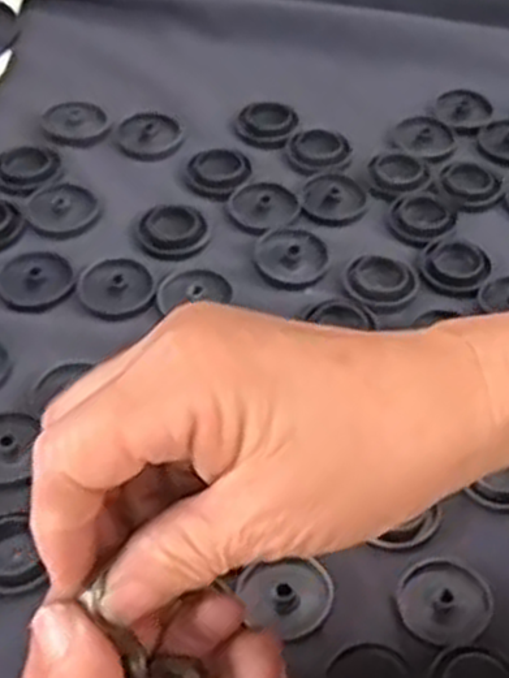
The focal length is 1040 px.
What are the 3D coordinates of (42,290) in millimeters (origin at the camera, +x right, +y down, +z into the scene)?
(-93, -21, 473)

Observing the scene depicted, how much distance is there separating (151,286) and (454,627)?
206mm

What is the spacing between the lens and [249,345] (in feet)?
0.827

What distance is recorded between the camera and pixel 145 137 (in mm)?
540

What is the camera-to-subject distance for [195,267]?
482 mm

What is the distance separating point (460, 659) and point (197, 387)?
16.6 cm

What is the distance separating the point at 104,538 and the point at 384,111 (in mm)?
343

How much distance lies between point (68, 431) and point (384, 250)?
0.258 metres

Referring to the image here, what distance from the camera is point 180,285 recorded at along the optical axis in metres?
0.474

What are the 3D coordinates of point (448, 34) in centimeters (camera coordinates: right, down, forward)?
(11.2, -17.5, 59.4)

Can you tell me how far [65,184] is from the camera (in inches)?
20.25

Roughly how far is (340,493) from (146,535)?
54 mm

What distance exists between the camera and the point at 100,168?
0.524m

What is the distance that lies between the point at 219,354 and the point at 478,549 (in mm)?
175

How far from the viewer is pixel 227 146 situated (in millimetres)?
537

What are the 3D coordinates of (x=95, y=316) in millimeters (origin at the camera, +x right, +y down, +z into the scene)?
(-68, -9, 460)

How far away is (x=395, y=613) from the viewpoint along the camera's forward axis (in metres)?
0.364

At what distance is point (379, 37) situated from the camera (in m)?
0.594
